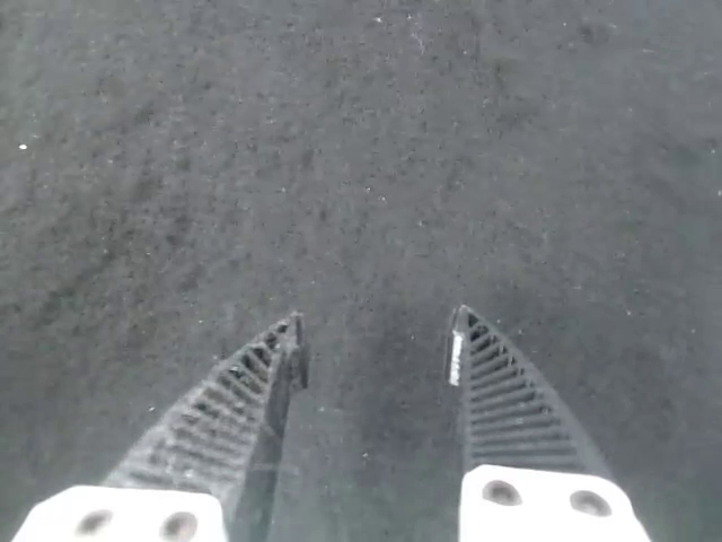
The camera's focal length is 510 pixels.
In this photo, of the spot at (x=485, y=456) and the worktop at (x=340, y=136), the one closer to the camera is the spot at (x=485, y=456).
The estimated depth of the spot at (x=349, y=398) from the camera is 148 mm.
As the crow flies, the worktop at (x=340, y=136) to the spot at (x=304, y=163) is 15 mm.
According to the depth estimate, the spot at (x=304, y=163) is 163 mm from the camera.
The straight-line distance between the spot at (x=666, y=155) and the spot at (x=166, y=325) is 163 mm.
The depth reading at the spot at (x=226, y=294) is 155 mm.
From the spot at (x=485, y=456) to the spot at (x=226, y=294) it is 94 mm.
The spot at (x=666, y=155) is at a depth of 162 mm.
